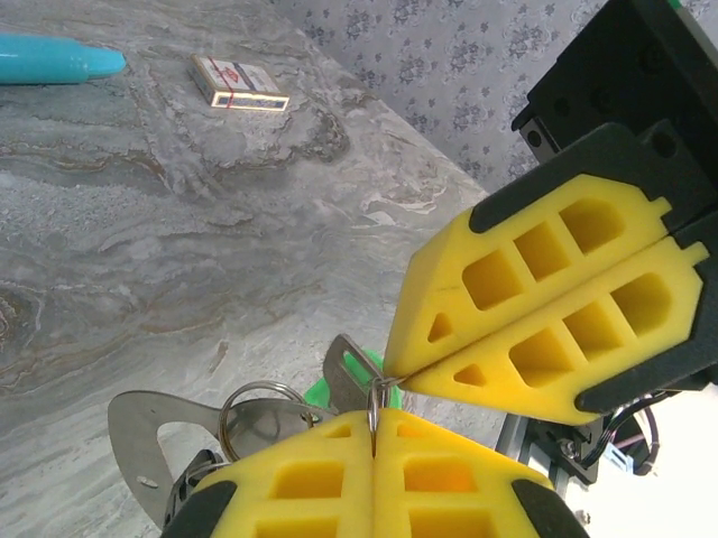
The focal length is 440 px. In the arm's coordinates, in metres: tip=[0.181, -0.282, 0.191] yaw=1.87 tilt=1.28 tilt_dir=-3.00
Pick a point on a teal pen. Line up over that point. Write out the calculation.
Teal pen: pixel (30, 58)
Going straight down, the gripper lands: below the picture
Gap right in the picture ≈ -0.206 m
Gap up in the picture ≈ 0.289 m
Picture right, in the arm's axes = (cos(yaw), sin(yaw)) = (cos(1.87), sin(1.87)) = (-0.295, 0.956)
Picture up, in the arm's axes = (-sin(yaw), cos(yaw)) = (-0.956, -0.295)
Move = gap right × picture right + gap up × picture up = -0.206 × (-0.295, 0.956) + 0.289 × (-0.956, -0.295) = (-0.216, -0.282) m
Target = tip + move = (0.181, -0.282) + (-0.216, -0.282) = (-0.035, -0.564) m
Distance to move = √((-0.216)² + (-0.282)²) = 0.355 m
Already lined up (within 0.02 m)? 0.355 ≥ 0.02, so no
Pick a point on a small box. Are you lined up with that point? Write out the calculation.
Small box: pixel (230, 84)
Going straight down, the gripper lands: below the picture
Gap right in the picture ≈ -0.083 m
Gap up in the picture ≈ 0.396 m
Picture right, in the arm's axes = (cos(yaw), sin(yaw)) = (cos(1.87), sin(1.87)) = (-0.295, 0.956)
Picture up, in the arm's axes = (-sin(yaw), cos(yaw)) = (-0.956, -0.295)
Move = gap right × picture right + gap up × picture up = -0.083 × (-0.295, 0.956) + 0.396 × (-0.956, -0.295) = (-0.354, -0.196) m
Target = tip + move = (0.181, -0.282) + (-0.354, -0.196) = (-0.173, -0.478) m
Distance to move = √((-0.354)² + (-0.196)²) = 0.405 m
Lined up (within 0.02 m)? 0.405 ≥ 0.02, so no
